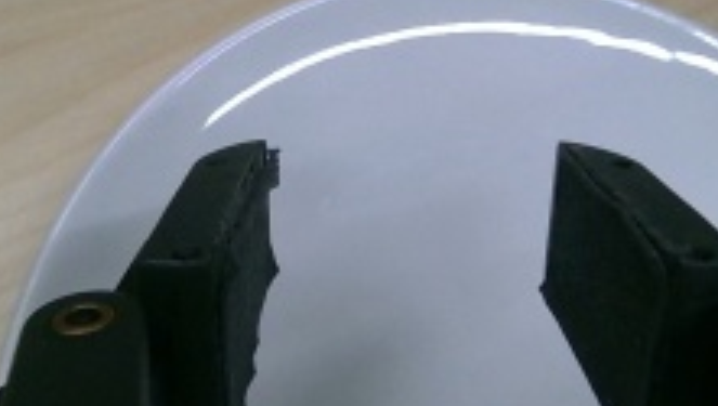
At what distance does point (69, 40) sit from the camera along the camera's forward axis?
0.567 feet

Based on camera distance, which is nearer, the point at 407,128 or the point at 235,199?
the point at 235,199

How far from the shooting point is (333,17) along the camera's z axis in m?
0.160

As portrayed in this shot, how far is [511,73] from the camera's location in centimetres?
17.2

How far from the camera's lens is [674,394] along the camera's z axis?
7.2 centimetres

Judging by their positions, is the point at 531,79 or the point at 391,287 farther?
the point at 531,79

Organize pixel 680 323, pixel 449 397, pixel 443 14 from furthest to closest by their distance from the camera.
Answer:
pixel 443 14 > pixel 449 397 > pixel 680 323

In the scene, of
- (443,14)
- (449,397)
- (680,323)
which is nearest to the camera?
(680,323)

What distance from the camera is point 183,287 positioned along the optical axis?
2.86 inches

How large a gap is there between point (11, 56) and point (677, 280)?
15.8 centimetres

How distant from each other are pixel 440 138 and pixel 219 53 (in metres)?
0.055

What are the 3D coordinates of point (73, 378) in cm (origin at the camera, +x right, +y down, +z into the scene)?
(-2.5, 1.5, 6.2)

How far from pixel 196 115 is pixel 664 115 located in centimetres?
11.5

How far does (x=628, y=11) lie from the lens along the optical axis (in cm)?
17.7

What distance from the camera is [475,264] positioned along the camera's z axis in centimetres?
15.8

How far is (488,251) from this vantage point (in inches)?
6.28

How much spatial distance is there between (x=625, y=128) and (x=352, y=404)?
0.316ft

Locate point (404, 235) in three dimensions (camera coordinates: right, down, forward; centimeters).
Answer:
(1.0, 0.7, 15.8)

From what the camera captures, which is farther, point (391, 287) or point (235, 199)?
point (391, 287)

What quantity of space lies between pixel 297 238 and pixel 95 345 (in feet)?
0.287

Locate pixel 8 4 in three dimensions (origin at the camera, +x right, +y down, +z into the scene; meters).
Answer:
(-0.089, -0.050, 0.174)

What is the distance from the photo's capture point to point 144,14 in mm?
180

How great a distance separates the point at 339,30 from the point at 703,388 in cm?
11.3
